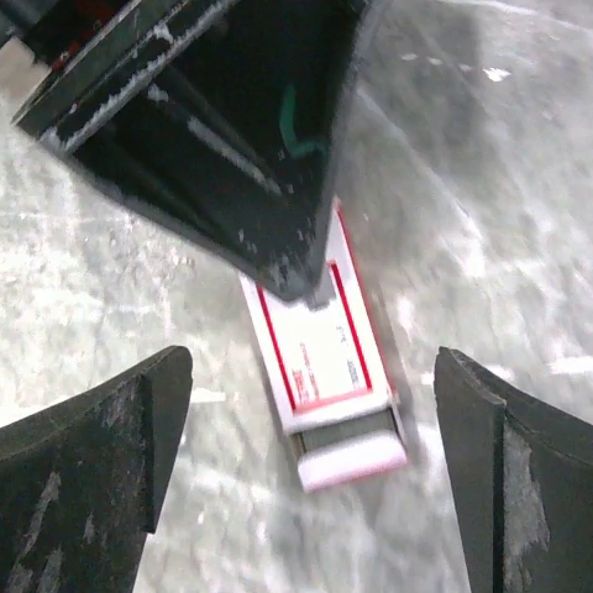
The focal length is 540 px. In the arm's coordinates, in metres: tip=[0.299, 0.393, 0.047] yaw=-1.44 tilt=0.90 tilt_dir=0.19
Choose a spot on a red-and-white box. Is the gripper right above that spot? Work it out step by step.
Red-and-white box: pixel (324, 361)
Spot straight below the gripper: (319, 354)
Error right in the picture ≈ 0.002 m
Error up in the picture ≈ -0.002 m
Picture right, in the arm's axes = (cos(yaw), sin(yaw)) = (cos(-1.44), sin(-1.44)) = (0.130, -0.991)
Picture up, in the arm's axes = (-sin(yaw), cos(yaw)) = (0.991, 0.130)
Move = error right · picture right + error up · picture up = 0.002 · (0.130, -0.991) + (-0.002) · (0.991, 0.130) = (-0.002, -0.002) m
Target = tip + move = (0.299, 0.393) + (-0.002, -0.002) = (0.297, 0.391) m
Distance to move = √((-0.002)² + (-0.002)²) = 0.003 m
Lined up (within 0.02 m)? 0.003 < 0.02, so yes
